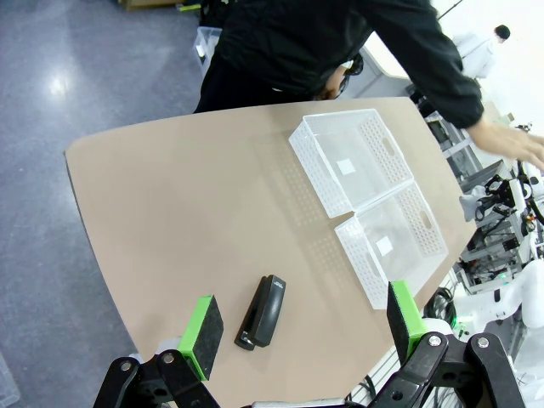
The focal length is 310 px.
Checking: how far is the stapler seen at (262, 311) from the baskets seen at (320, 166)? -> Looks like 31 centimetres.
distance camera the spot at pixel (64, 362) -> Depth: 91 centimetres.
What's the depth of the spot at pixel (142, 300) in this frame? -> Approximately 39 centimetres.
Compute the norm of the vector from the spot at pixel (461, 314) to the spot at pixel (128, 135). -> roughly 113 centimetres
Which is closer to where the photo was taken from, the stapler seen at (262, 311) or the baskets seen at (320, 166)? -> The stapler, by the look of it.
